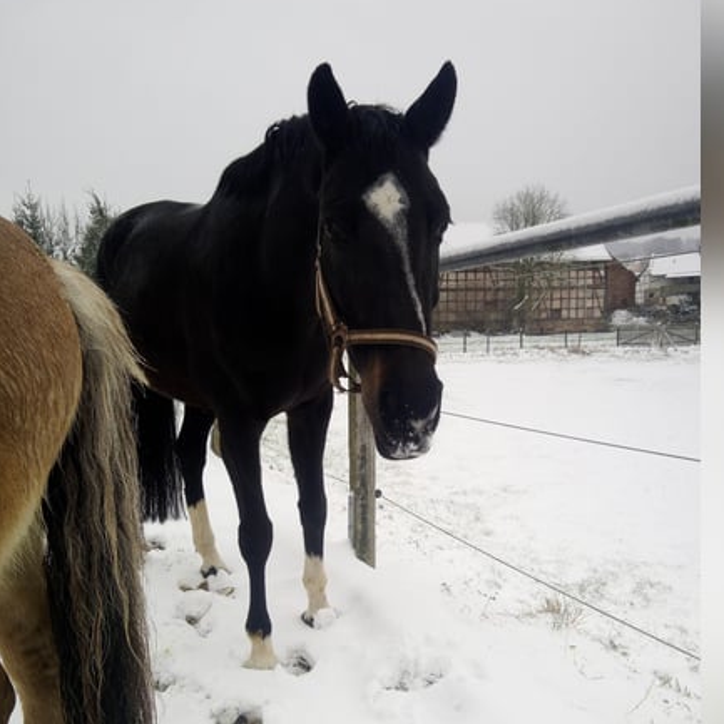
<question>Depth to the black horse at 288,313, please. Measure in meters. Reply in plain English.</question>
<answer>The camera is 2.34 m from the black horse at 288,313.</answer>
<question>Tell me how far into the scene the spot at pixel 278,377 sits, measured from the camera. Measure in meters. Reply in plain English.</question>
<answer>Estimated at 2.42 m.</answer>
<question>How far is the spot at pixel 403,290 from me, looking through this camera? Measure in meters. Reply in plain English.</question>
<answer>The depth is 1.80 m.</answer>
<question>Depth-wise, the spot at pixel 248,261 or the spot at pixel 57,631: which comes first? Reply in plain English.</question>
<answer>That would be the spot at pixel 57,631.</answer>
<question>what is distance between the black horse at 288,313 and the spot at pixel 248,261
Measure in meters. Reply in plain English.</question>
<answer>0.26 m or so.</answer>
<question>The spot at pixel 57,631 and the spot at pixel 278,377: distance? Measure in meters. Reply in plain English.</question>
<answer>Around 1.13 m, point to point.</answer>
